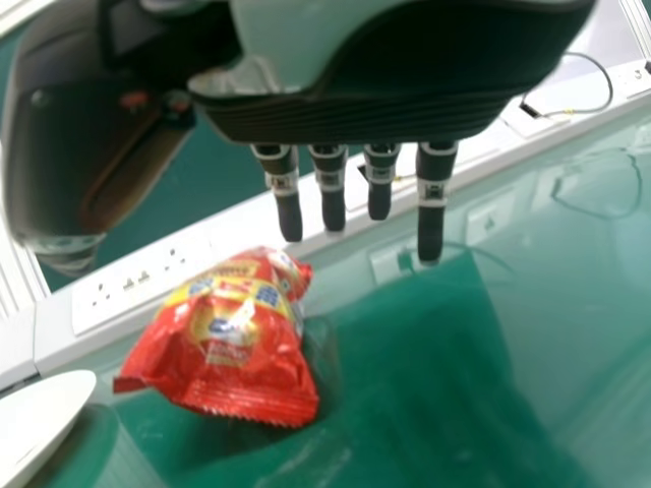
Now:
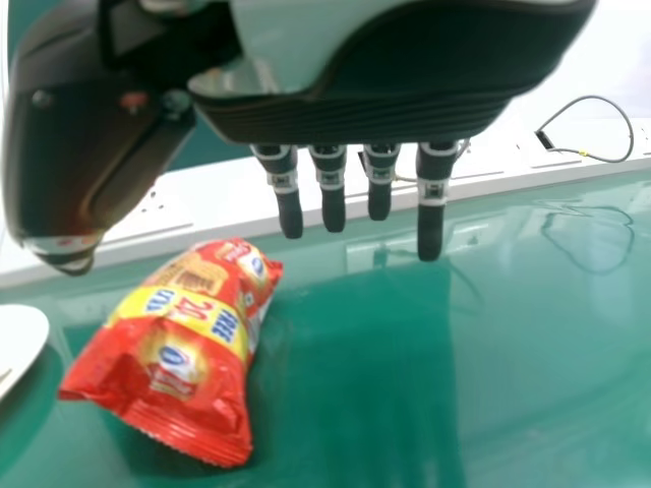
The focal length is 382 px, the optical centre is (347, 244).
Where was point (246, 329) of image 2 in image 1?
[289, 305]
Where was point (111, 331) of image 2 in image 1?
[159, 320]
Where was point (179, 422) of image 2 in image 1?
[240, 390]
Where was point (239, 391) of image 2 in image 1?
[295, 346]
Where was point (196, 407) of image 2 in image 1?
[255, 368]
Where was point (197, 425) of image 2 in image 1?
[259, 388]
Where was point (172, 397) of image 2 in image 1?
[228, 366]
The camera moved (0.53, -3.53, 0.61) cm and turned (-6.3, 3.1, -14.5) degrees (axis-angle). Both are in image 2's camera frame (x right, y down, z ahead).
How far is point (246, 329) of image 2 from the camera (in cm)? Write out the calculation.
In image 1: (289, 305)
Lens distortion: small
Corrected for the turn = (289, 305) rotated by (6.3, -3.1, 14.5) degrees = (260, 244)
Parallax in y = 244 - 329 = -85 px
Pixels from centre = 244 - 244 = 0 px
Depth = (focal length · move down - pixels from centre · move ahead) / parallax = (382 · (-3.53) - 0 · 0.61) / (-85) = (-1348.46 - 0) / (-85) = -1348.46 / (-85) = 15.9 cm
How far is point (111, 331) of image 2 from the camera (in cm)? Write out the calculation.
In image 1: (159, 320)
Lens distortion: too large to triangulate
Depth ≈ 11.8 cm
